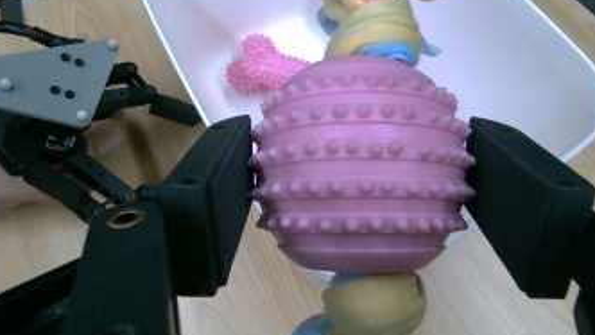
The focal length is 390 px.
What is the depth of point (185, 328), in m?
0.272
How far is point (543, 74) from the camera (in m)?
0.226
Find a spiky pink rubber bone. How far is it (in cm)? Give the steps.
Position in the image: (260, 70)
Edges: (250, 93), (277, 50)
Size in the image = √((277 − 250)² + (93 − 50)²) = 51 px
True size ≈ 4.4 cm
Distance = focal length × true size ÷ size in the image = 390 × 4.4 ÷ 51 = 33.6 cm
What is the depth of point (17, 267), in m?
0.290
